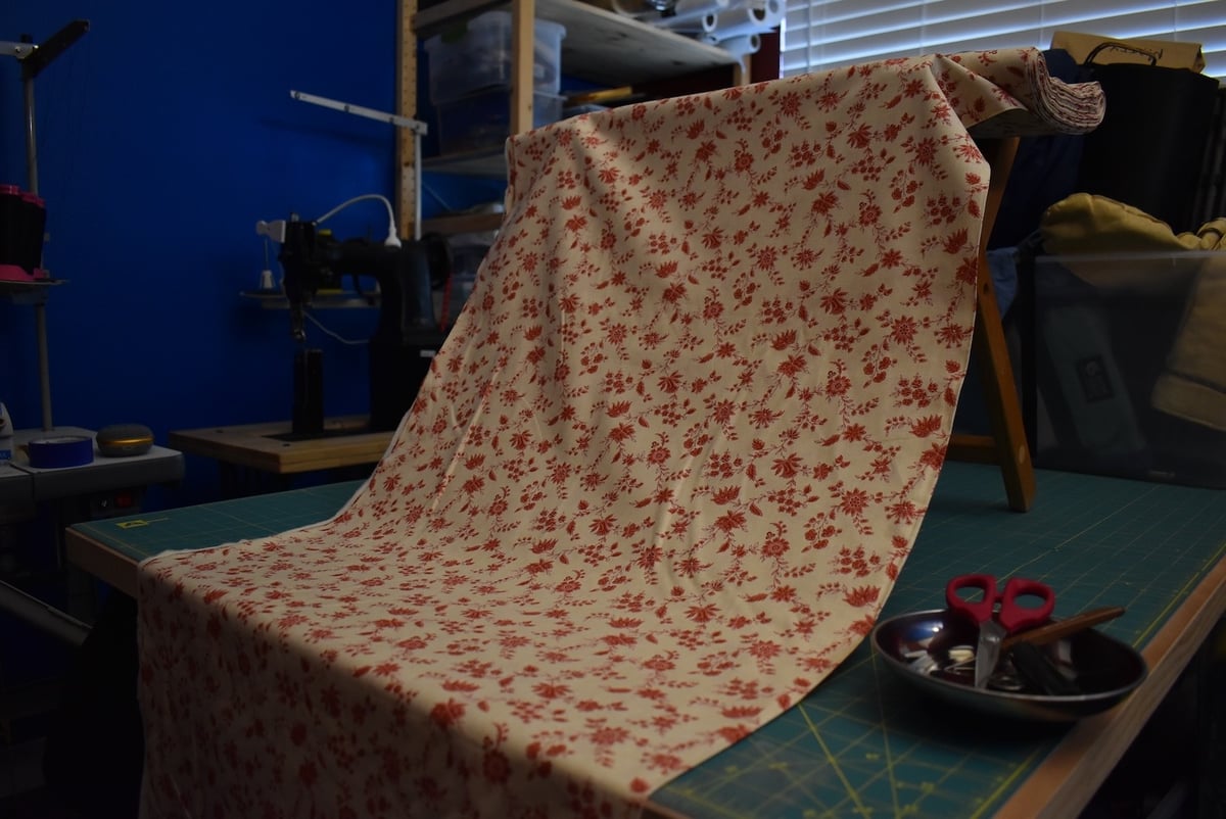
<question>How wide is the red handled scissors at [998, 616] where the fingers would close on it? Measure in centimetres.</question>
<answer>About 7.2 cm.</answer>
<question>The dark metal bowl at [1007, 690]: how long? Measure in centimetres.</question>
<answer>Maybe 19.9 cm.</answer>
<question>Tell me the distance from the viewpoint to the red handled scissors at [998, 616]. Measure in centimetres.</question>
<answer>Looks like 94.9 cm.</answer>
